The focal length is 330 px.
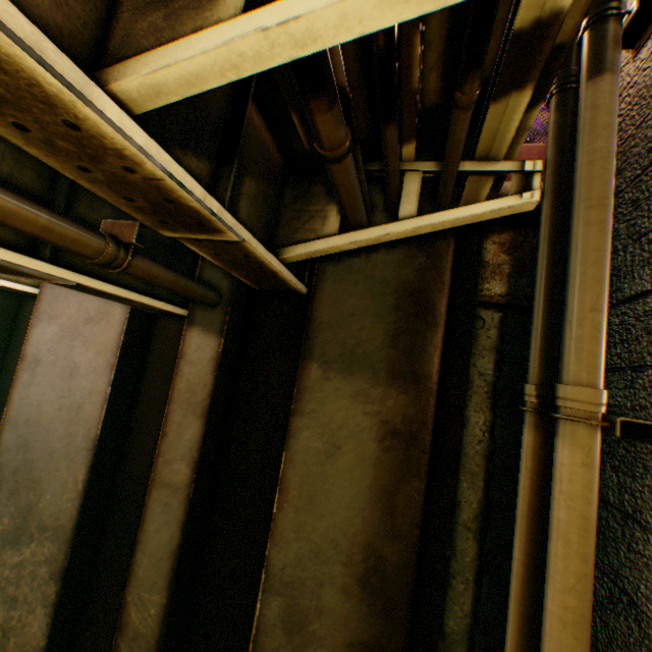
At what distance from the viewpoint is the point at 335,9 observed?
112 centimetres

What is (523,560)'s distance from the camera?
85.5 inches

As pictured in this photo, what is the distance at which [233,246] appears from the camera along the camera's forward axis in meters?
2.57

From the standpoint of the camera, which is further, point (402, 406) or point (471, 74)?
point (402, 406)

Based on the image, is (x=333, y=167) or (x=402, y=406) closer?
(x=333, y=167)

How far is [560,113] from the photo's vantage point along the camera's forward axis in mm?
2596

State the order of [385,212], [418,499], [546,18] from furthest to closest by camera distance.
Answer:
[385,212] → [418,499] → [546,18]

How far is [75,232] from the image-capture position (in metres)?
2.05

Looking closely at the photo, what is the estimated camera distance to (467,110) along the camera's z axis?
193cm

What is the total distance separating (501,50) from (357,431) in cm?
307

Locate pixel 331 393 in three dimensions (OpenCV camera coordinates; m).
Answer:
(0.06, 0.67, 3.25)

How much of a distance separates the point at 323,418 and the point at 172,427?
1.71m

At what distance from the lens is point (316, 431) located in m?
3.22

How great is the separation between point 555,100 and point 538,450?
2.75m

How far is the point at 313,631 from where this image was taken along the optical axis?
2.93 meters

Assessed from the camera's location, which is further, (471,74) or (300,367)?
(300,367)

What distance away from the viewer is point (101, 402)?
3.87m

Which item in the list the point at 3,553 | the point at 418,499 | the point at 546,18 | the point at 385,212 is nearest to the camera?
the point at 546,18

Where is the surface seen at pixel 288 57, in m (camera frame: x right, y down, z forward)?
(-0.14, -1.03, 1.26)

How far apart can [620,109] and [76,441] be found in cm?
604

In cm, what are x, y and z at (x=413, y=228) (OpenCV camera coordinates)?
(75, -83, 280)

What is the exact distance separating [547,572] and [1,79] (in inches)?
128

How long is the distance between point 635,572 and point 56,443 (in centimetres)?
532
